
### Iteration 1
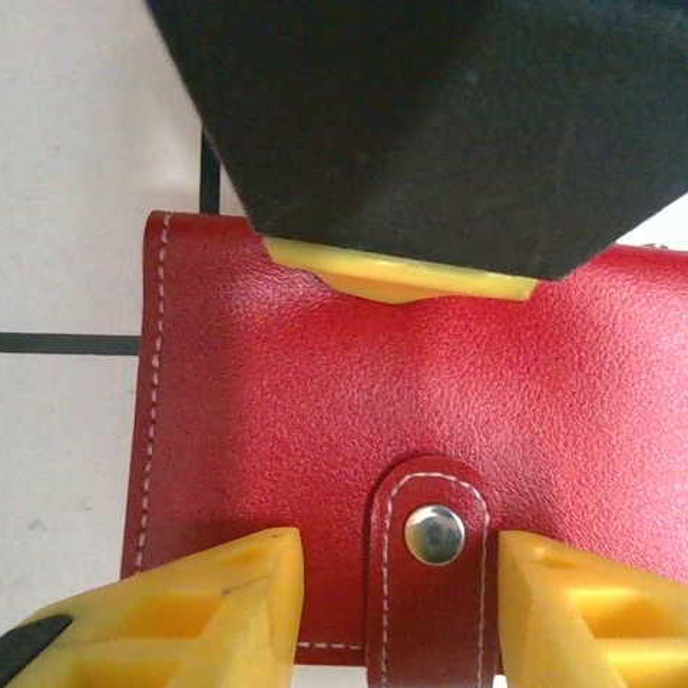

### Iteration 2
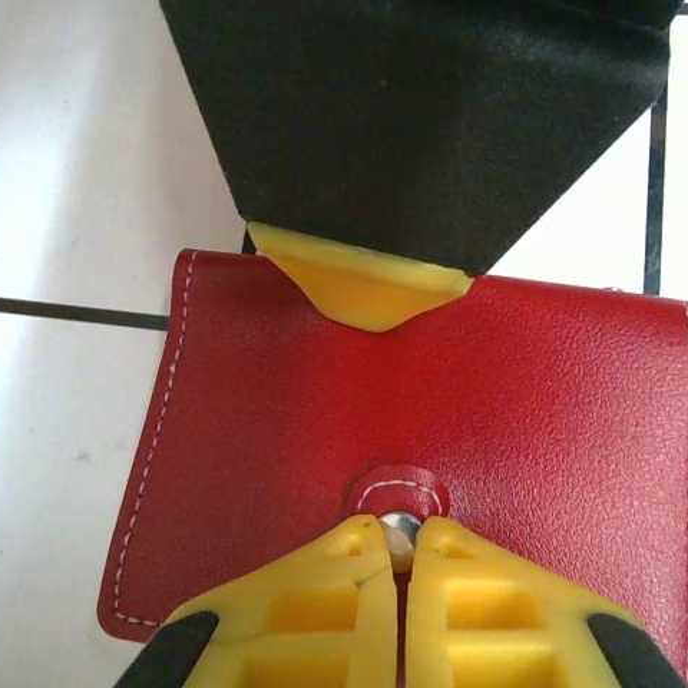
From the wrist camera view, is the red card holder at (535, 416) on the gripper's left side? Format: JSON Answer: {"estimate": false}

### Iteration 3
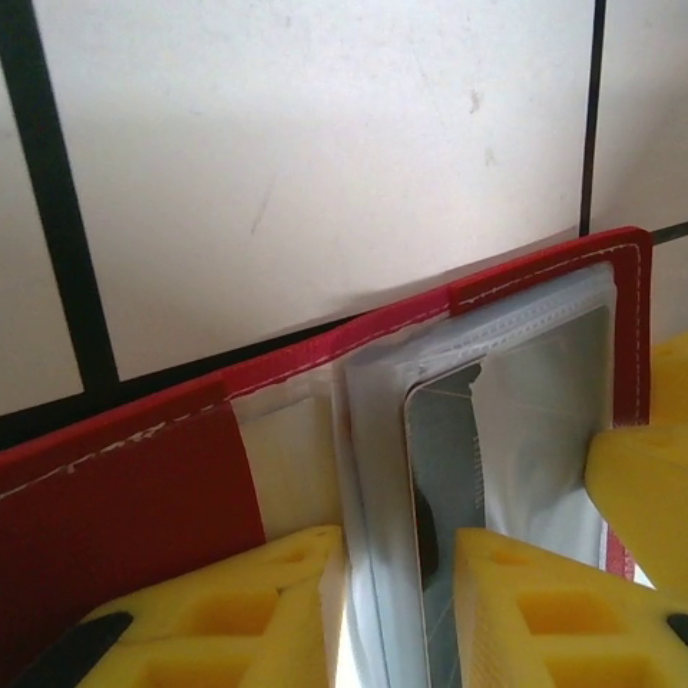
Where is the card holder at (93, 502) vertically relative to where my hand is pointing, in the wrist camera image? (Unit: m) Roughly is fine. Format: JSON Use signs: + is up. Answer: {"up_m": 0.03}
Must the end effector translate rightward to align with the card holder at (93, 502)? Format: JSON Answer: {"estimate": false}
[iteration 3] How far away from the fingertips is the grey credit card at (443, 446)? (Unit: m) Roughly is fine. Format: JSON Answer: {"estimate_m": 0.02}
